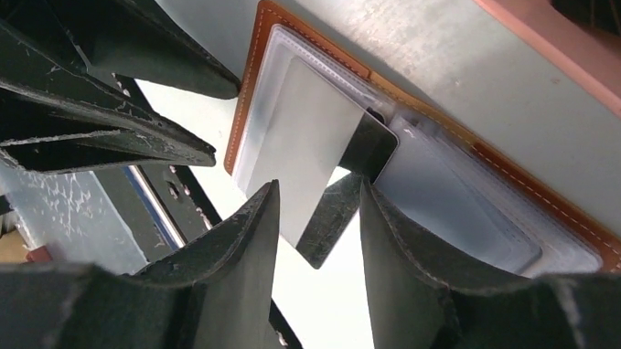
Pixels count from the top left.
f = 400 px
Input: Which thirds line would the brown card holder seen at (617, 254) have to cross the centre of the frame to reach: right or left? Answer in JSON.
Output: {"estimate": "left"}
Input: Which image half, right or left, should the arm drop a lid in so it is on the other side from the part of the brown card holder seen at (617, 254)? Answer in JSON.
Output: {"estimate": "left"}
